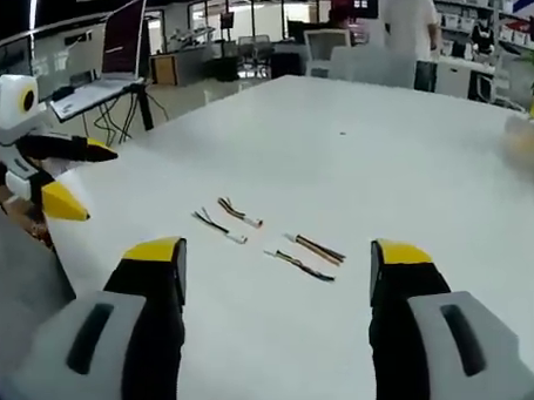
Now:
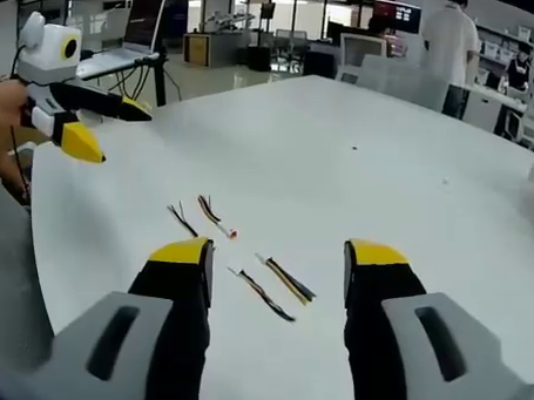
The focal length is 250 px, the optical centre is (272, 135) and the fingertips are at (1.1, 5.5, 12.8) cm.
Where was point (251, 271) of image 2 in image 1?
[286, 250]
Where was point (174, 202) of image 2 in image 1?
[197, 208]
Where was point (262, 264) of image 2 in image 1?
[293, 242]
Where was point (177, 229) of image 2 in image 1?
[205, 230]
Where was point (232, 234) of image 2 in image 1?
[259, 223]
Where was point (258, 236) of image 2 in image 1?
[283, 219]
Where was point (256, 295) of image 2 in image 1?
[294, 266]
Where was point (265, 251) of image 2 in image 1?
[292, 230]
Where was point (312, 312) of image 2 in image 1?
[346, 270]
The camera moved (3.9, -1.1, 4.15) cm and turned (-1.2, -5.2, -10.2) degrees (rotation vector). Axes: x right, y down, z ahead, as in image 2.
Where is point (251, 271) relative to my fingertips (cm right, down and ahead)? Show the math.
In image 1: (286, 250)
Lens distortion: significant, but it mostly cancels in the depth
With the camera's turn undone = (286, 250) rotated by (1.2, 5.2, 10.2) degrees = (288, 247)
Parallax in x = 288 - 251 = 37 px
Pixels from centre = 288 - 272 = 16 px
Depth = (focal length · move right - pixels from centre · move ahead) / parallax = (250 · 3.9 - 16 · 4.15) / 37 = (975 - 66.4) / 37 = 908.6 / 37 = 24.6 cm
Right of the camera ≈ -2.3 cm
Down from the camera ≈ 15.0 cm
From the fingertips = (right, down, depth) - fingertips = (-2.3, 15.0, 24.6) - (1.1, 5.5, 12.8) = (-3.4, 9.5, 11.8) cm
Between the fingers? no
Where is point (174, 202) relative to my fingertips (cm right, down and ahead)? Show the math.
In image 1: (197, 208)
Lens distortion: small
With the camera's turn undone = (197, 208) rotated by (1.2, 5.2, 10.2) degrees = (211, 189)
Parallax in x = 211 - 174 = 37 px
Pixels from centre = 211 - 272 = -61 px
Depth = (focal length · move right - pixels from centre · move ahead) / parallax = (250 · 3.9 - (-61) · 4.15) / 37 = (975 - (-253.15)) / 37 = 1228.15 / 37 = 33.2 cm
Right of the camera ≈ -14.2 cm
Down from the camera ≈ 9.7 cm
From the fingertips = (right, down, depth) - fingertips = (-14.2, 9.7, 33.2) - (1.1, 5.5, 12.8) = (-15.3, 4.2, 20.4) cm
Between the fingers? no
